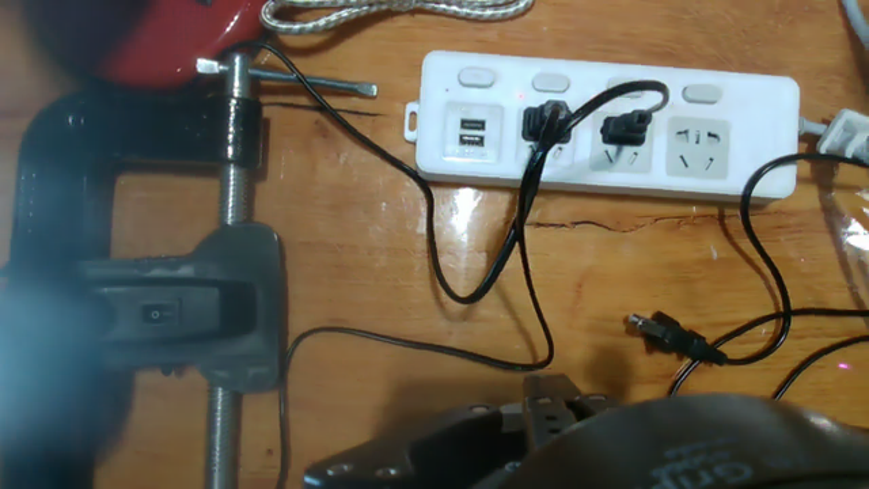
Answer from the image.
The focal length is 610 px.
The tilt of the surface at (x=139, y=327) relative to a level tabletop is 20°.
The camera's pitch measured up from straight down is 3°.
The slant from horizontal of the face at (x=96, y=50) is 4°.
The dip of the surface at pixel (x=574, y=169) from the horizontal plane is 11°.
